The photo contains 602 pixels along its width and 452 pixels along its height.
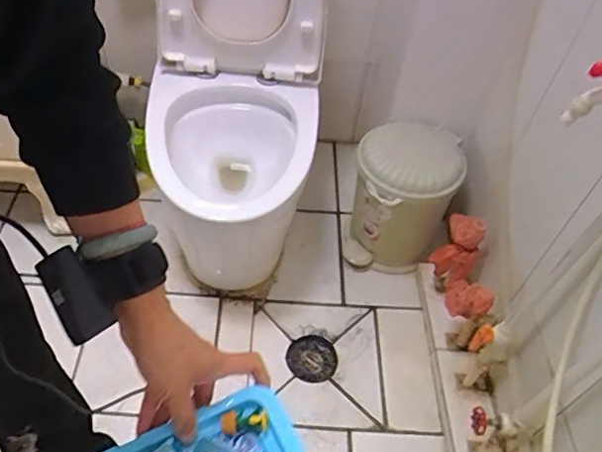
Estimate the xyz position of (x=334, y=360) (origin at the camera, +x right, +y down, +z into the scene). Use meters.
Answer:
(0.075, 0.308, 1.289)

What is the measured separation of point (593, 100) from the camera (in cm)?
65.7

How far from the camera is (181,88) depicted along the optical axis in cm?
125.4

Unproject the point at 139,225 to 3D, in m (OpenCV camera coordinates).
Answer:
(-0.129, 0.000, 0.432)

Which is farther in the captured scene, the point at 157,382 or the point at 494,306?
the point at 494,306

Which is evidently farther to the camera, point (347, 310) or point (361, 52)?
point (361, 52)

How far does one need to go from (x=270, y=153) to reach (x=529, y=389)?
73.3 cm

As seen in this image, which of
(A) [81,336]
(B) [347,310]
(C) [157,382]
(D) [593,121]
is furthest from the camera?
(B) [347,310]

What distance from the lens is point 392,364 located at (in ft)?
4.18

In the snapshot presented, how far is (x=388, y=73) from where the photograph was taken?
1.56 m

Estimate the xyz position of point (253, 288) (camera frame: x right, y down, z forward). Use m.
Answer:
(-0.118, 0.155, 1.366)

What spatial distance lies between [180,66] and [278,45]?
0.763 ft

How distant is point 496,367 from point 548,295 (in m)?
0.26

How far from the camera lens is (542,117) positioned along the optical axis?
114.9cm

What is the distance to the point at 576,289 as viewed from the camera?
0.88 meters

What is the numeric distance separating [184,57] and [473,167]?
757 millimetres

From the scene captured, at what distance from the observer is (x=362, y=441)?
1.19 m

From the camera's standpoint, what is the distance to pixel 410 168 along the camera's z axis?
1230 mm

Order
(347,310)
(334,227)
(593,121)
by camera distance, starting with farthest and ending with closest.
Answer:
(334,227) → (347,310) → (593,121)

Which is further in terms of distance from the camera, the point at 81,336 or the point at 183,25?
the point at 183,25

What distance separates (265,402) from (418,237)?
3.341ft

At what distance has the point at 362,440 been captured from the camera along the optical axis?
46.69 inches

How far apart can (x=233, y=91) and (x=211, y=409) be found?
91.5 cm
